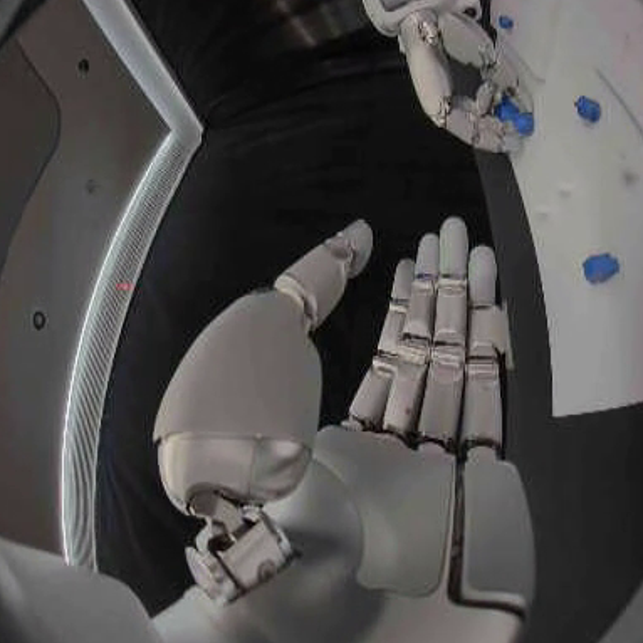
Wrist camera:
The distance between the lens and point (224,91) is 45.8 inches.
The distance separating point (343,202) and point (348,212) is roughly 1.8 inches.
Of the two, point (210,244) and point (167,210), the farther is point (167,210).
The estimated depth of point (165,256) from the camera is 42.4 inches.
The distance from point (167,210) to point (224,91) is 29.9 inches.
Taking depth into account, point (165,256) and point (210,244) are 15.0 inches apart.
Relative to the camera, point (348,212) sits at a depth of 29.5 inches.
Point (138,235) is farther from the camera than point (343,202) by 13.3 inches.
